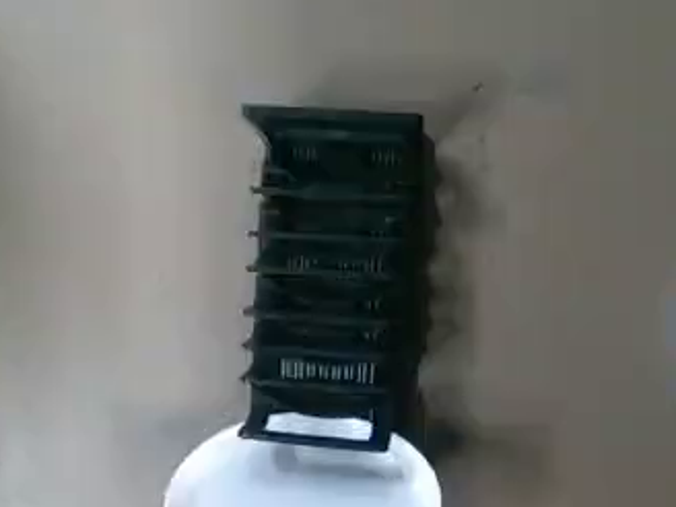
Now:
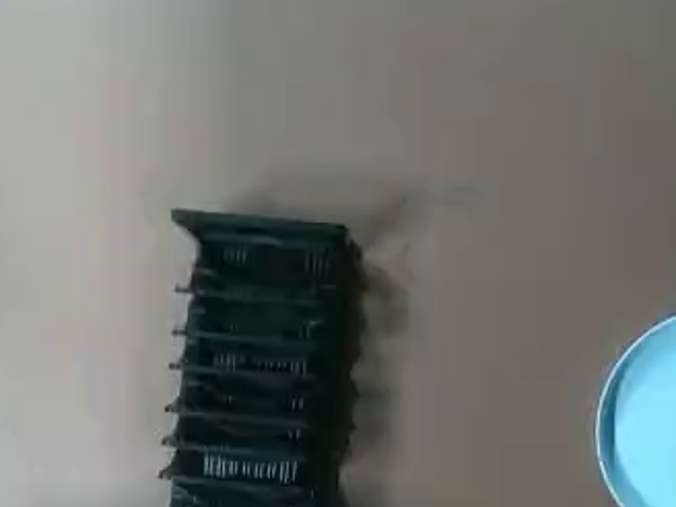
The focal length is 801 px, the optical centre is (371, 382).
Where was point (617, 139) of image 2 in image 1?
out of view
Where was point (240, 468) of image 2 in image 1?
[317, 371]
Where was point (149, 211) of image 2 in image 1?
[215, 111]
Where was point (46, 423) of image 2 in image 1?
[125, 332]
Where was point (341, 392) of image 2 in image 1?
[417, 291]
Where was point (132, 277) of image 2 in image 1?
[202, 181]
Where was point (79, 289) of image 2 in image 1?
[149, 196]
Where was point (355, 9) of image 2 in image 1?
out of view
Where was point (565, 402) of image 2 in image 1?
[649, 295]
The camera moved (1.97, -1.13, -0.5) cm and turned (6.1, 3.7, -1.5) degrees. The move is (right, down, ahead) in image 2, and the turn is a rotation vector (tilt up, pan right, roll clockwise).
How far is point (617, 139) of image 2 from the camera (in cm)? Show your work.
Same point in image 1: out of view, so can't triangulate
Estimated depth ~ 60.6 cm
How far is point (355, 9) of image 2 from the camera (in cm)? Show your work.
Same point in image 1: out of view, so can't triangulate
Estimated depth ~ 61.2 cm
